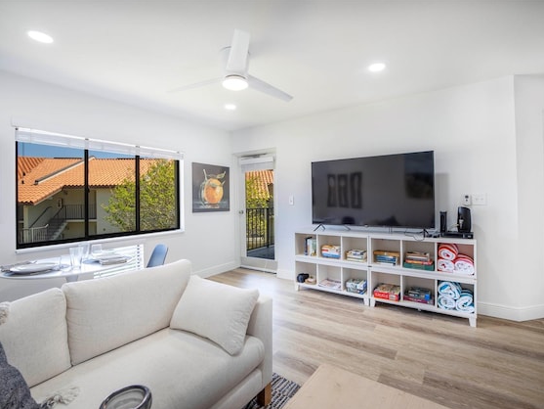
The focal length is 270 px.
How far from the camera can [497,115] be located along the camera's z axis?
8.96 feet

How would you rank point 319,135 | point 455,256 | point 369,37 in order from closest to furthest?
point 369,37, point 455,256, point 319,135

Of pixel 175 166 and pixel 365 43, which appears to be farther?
pixel 175 166

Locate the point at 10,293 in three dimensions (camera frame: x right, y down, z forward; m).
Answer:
(-2.48, 0.84, 2.60)

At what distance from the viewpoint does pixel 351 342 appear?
233cm

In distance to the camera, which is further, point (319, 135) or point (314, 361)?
point (319, 135)

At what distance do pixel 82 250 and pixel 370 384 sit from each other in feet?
8.46

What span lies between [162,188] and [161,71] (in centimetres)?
189

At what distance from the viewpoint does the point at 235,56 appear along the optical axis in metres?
1.99

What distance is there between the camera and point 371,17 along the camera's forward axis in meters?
1.81

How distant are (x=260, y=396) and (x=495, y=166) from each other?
123 inches

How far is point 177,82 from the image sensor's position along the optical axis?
112 inches

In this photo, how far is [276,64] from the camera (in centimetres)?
244

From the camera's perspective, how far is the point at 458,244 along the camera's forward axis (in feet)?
9.00

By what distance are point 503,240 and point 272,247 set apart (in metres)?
3.34

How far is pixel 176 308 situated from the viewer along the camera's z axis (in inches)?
68.6

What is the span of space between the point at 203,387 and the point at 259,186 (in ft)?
12.6

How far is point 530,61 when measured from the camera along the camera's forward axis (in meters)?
2.37

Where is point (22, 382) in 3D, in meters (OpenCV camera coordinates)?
(-0.96, 0.68, 1.05)

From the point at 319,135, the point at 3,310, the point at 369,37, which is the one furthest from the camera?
the point at 319,135

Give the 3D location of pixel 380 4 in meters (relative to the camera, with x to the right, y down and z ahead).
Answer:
(0.70, -1.29, 1.70)

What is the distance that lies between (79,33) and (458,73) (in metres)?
3.36

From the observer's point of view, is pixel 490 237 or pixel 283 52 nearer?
pixel 283 52
